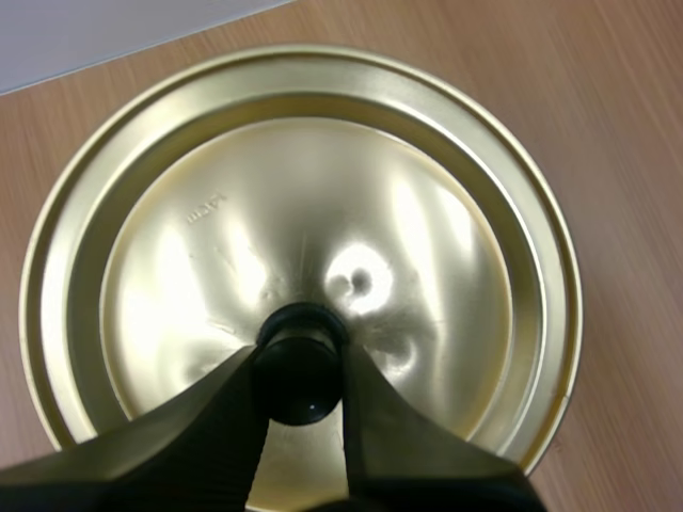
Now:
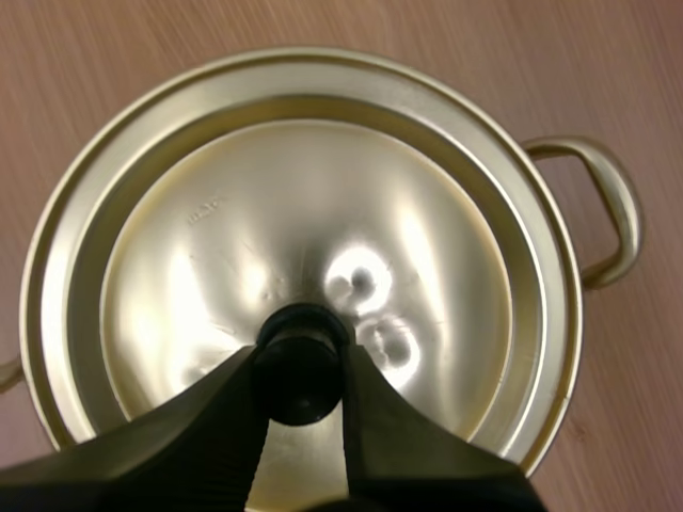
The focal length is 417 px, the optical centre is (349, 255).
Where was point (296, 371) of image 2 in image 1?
moved
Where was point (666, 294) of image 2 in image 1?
[624, 318]
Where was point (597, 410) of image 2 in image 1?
[569, 421]
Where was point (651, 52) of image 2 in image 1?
[592, 122]
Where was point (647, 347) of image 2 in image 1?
[610, 364]
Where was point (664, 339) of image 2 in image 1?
[625, 358]
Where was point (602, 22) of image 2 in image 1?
[550, 100]
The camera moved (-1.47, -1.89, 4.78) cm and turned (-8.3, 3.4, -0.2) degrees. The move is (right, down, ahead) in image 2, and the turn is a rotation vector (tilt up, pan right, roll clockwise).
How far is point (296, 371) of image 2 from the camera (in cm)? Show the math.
Same point in image 1: it moved, so can't triangulate
Estimated depth ~ 11.0 cm
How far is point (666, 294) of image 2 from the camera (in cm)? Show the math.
Same point in image 1: (624, 318)
Lens distortion: small
Without the rotation = (624, 318) rotated by (8.3, -3.4, 0.2) degrees = (587, 257)
Disparity in x = 587 - 666 = -79 px
Pixels from centre = 587 - 349 = 238 px
Depth = (focal length * move right - pixels from centre * move ahead) / disparity = (417 * (-1.47) - 238 * 4.78) / (-79) = (-612.99 - 1137.64) / (-79) = -1750.63 / (-79) = 22.2 cm
